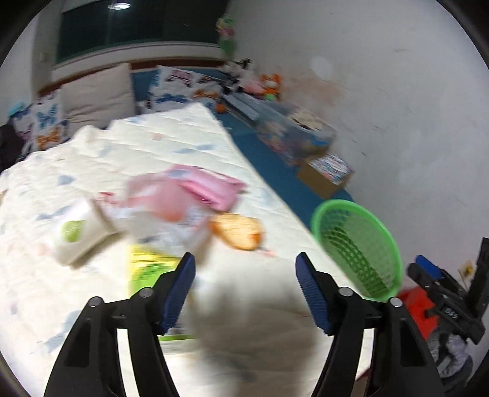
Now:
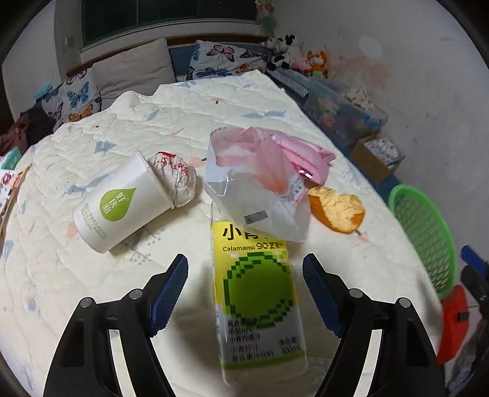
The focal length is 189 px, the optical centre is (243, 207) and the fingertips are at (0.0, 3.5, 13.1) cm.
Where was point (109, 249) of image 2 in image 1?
[71, 263]
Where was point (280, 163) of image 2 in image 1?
[176, 200]
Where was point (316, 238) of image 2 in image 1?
[218, 256]
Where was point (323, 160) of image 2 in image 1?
[233, 189]
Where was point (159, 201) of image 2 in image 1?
[100, 230]
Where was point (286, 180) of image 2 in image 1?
[181, 212]
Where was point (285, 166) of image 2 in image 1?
[181, 201]
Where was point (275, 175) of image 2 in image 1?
[169, 209]
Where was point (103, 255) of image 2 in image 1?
[66, 268]
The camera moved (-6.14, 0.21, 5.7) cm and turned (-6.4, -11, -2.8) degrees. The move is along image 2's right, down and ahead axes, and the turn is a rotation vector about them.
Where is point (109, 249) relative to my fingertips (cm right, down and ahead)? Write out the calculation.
In image 1: (71, 263)
Lens distortion: too large to triangulate
Estimated depth ≈ 13.6 cm
Right of the camera ≈ -12.1 cm
Down from the camera ≈ 3.7 cm
Offset = (right, down, depth) - fingertips = (-12.1, 3.7, 13.6) - (0.0, 3.5, 13.1) = (-12.1, 0.2, 0.5) cm
Between the fingers? no
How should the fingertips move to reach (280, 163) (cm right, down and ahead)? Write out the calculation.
In image 1: (176, 200)
Lens distortion: too large to triangulate
Estimated depth ≈ 15.3 cm
Right of the camera ≈ 3.1 cm
Down from the camera ≈ -3.7 cm
Offset = (right, down, depth) - fingertips = (3.1, -3.7, 15.3) - (0.0, 3.5, 13.1) = (3.1, -7.2, 2.2) cm
Between the fingers? no
